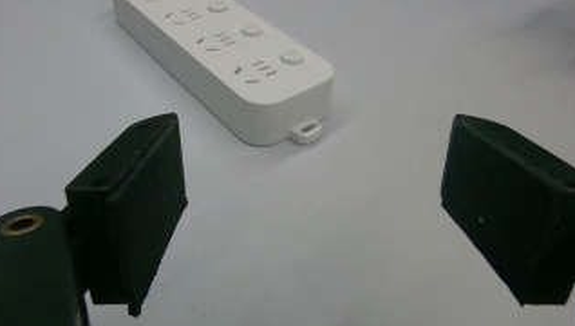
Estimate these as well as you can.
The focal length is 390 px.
- Which of point 122,287 and the power strip @ 223,49 is at the greater distance from the camera? Reply in plain English.
- The power strip @ 223,49 sits farther back.
- Tell me the distance between point 302,136 and the power strip @ 223,49. Reply in plain English.
- Looks like 8 cm.
- Please tell me the depth of point 250,297 as seen from the camera. Reply in plain English.
- The camera is 17 cm from point 250,297.
- Between point 433,250 and point 552,44, which is at greater depth? Reply in plain English.
- I'd go with point 552,44.
- Say how far point 250,297 is from point 414,49. Reply in plain English.
- Just about 25 cm.
